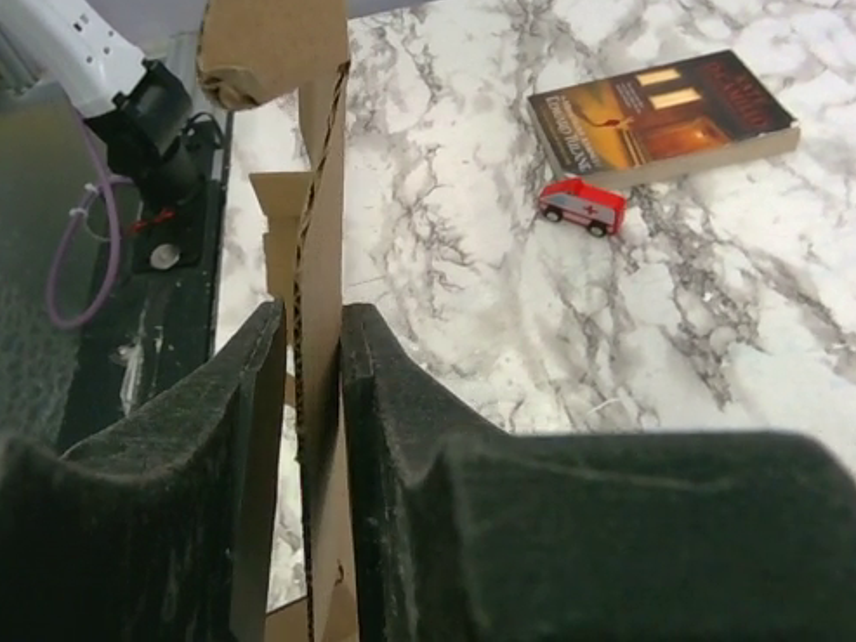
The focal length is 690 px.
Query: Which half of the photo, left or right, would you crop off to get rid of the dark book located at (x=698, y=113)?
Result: Right
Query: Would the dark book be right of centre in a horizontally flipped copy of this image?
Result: No
